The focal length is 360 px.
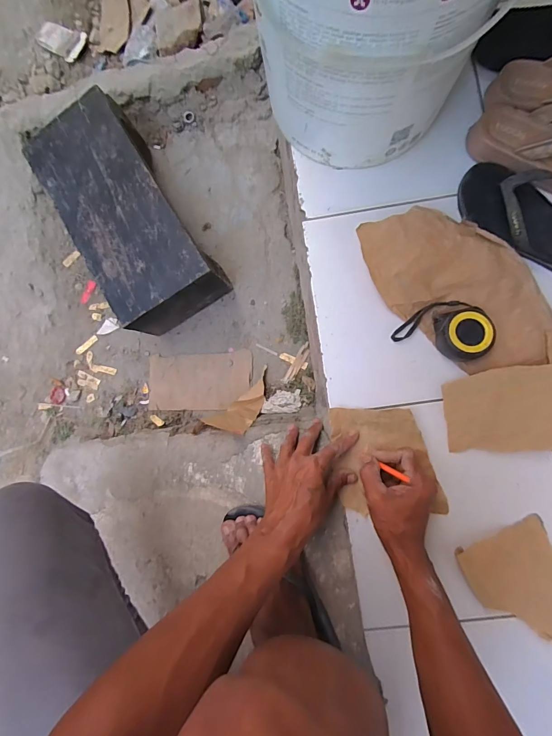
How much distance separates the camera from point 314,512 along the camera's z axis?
44.9cm

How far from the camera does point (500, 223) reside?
509 millimetres

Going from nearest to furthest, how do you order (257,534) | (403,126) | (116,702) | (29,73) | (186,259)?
(116,702)
(257,534)
(403,126)
(186,259)
(29,73)

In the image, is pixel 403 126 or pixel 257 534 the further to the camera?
pixel 403 126

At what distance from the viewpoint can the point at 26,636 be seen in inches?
14.73

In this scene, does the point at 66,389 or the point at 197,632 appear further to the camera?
the point at 66,389

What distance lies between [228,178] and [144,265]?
294 mm

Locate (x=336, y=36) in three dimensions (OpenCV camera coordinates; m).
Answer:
(0.060, -0.324, 0.354)

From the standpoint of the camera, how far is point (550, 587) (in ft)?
1.59

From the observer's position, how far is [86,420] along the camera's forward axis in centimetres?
80.0

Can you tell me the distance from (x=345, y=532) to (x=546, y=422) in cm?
31.0

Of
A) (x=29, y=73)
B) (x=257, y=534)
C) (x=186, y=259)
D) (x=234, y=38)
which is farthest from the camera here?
(x=29, y=73)

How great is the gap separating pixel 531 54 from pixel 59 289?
3.132 feet

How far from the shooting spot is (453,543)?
1.648ft

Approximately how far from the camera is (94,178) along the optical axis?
661 mm

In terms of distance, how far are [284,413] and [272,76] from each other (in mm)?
514

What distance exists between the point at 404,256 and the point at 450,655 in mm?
472

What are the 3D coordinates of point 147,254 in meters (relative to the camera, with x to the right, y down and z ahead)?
(-0.229, -0.203, 0.645)

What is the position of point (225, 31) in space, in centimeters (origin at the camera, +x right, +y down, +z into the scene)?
(-10.3, -68.2, 73.4)

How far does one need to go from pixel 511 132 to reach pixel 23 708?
89.4cm

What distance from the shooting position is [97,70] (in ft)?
2.62

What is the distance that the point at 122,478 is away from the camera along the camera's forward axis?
69.4cm

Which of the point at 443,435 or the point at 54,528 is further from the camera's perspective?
the point at 443,435
